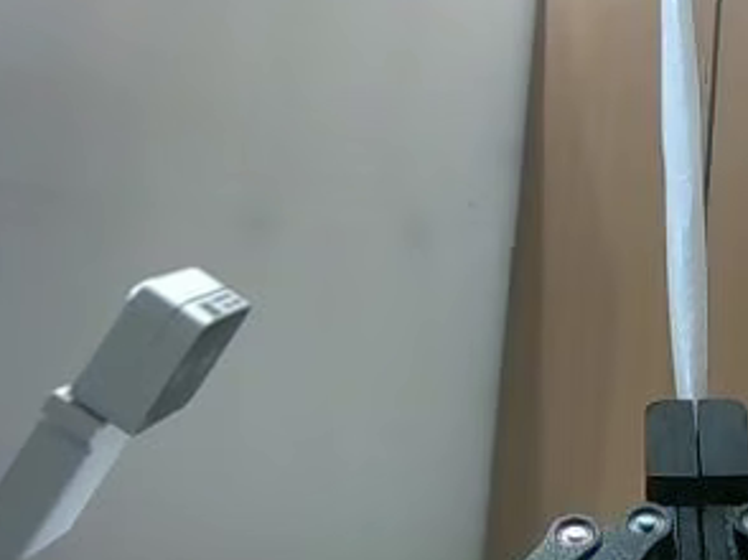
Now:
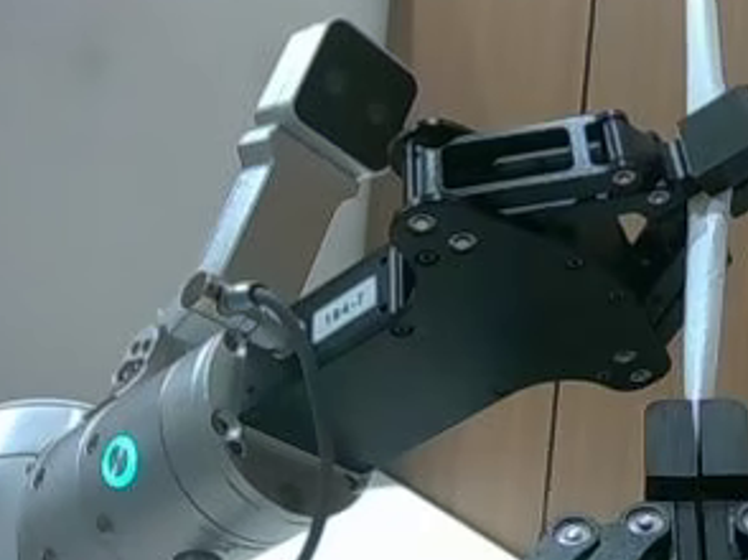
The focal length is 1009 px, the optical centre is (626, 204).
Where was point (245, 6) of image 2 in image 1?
[390, 172]
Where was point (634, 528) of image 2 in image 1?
on the gripper
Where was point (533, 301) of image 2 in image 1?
moved
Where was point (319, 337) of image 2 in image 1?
moved
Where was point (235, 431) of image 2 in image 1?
moved
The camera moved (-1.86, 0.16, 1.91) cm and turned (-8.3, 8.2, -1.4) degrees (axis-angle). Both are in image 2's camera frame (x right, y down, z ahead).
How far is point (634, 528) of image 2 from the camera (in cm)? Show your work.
Same point in image 1: it moves with the camera, so can't triangulate
Depth by eye ≈ 15.0 cm
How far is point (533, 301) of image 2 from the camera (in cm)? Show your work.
Same point in image 1: it moved, so can't triangulate
Depth by eye ≈ 21.5 cm
